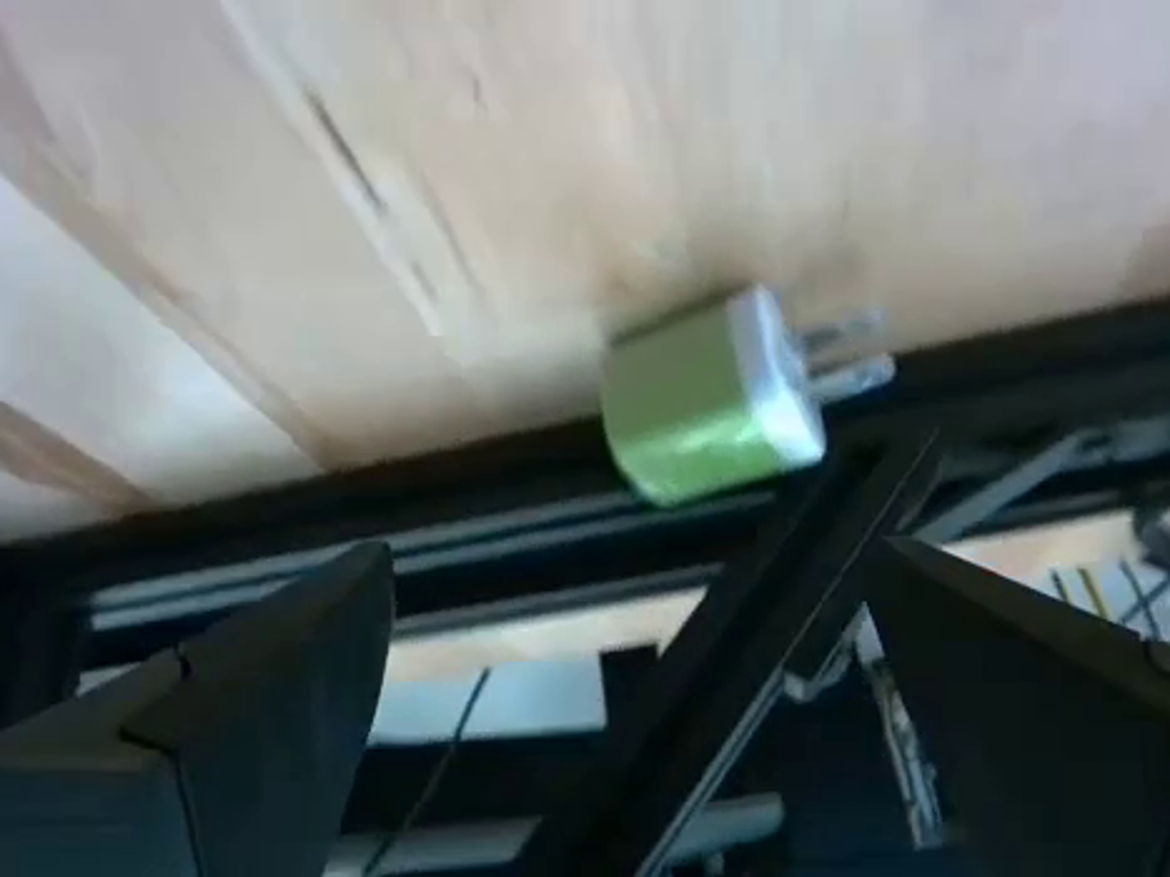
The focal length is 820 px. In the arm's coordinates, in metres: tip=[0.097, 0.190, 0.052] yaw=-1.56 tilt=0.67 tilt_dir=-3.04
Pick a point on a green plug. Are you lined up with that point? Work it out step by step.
Green plug: pixel (715, 399)
Going straight down, the gripper lands at: (613, 237)
Gap right in the picture ~ 0.018 m
Gap up in the picture ~ -0.019 m
Picture right, in the arm's axes = (cos(yaw), sin(yaw)) = (cos(-1.56), sin(-1.56)) = (0.011, -1.000)
Picture up, in the arm's axes = (-sin(yaw), cos(yaw)) = (1.000, 0.011)
Move = gap right * picture right + gap up * picture up = 0.018 * (0.011, -1.000) + (-0.019) * (1.000, 0.011) = (-0.019, -0.018) m
New position = tip + move = (0.097, 0.190) + (-0.019, -0.018) = (0.078, 0.172) m
Length of the move = sqrt((-0.019)**2 + (-0.018)**2) = 0.026 m
Lined up (within 0.02 m)? 0.026 >= 0.02, so no
